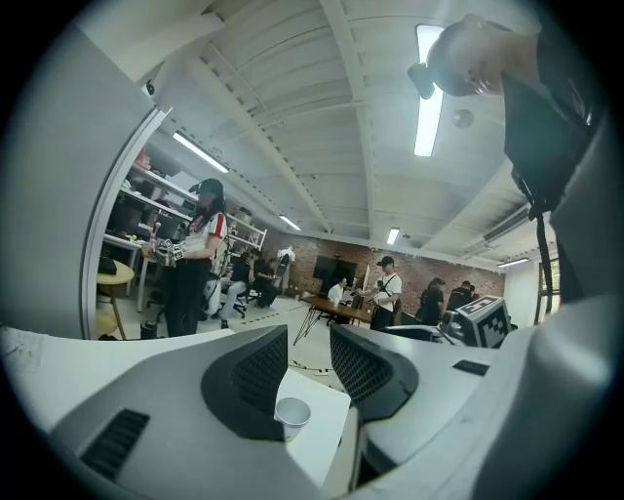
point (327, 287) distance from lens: 410.4 cm.
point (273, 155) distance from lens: 215.0 cm.
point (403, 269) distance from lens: 410.1 cm.
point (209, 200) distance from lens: 106.5 cm.
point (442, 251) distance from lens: 374.6 cm.
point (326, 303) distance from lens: 217.3 cm.
